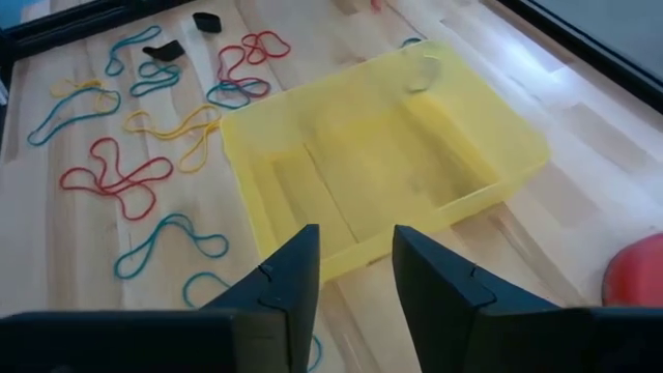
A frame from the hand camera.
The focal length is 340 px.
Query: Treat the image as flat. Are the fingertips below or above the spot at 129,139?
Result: In the image, the fingertips are below the spot at 129,139.
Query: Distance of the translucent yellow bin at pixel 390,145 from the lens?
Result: 375 mm, roughly.
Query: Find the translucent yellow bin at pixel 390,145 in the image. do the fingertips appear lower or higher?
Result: In the image, the fingertips appear lower than the translucent yellow bin at pixel 390,145.
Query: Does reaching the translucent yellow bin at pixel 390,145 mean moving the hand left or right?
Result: Right.
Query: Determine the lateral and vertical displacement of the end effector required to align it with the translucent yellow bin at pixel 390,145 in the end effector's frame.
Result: You'd move 55 mm right and 36 mm down.
